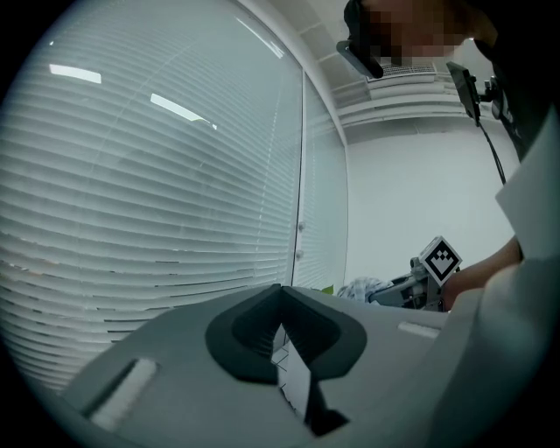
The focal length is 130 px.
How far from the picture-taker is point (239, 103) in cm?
29.8

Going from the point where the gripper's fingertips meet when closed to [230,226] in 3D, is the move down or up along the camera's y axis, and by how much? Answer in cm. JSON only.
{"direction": "up", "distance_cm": 4.5}

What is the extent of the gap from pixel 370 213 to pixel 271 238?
1502mm

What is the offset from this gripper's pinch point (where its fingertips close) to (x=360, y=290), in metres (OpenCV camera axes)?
(0.156, 0.087, 0.119)

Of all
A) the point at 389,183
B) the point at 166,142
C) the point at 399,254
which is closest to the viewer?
the point at 166,142

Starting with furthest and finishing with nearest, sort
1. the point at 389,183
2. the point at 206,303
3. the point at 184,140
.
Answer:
the point at 389,183
the point at 184,140
the point at 206,303

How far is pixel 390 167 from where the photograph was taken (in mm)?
1369

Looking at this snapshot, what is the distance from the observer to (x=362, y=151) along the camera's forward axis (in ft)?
5.329

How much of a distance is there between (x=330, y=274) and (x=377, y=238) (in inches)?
35.32

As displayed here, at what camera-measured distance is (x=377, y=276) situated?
1.227m

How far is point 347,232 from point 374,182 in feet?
2.538

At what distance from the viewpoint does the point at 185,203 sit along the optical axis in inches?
8.60

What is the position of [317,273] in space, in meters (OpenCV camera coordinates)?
(0.204, 0.280, 0.682)

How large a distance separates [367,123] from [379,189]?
1285 millimetres

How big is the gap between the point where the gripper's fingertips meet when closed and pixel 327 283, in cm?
87.8

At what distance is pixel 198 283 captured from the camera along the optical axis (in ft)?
0.755

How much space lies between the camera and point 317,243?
26.73 inches

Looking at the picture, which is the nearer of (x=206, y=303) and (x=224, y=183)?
(x=206, y=303)

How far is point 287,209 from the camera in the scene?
481 millimetres

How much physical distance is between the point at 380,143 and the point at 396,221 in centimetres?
120.8

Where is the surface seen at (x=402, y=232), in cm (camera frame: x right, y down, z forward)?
(138.8, 11.2, 118.4)

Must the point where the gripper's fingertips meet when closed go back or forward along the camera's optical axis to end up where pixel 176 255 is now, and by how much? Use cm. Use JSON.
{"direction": "forward", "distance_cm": 9.2}

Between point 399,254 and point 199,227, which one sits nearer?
point 199,227

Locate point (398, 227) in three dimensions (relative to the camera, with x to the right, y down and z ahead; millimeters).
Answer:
(1357, 62, 1212)

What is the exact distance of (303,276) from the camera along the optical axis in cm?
54.9

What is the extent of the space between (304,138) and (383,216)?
138.6cm
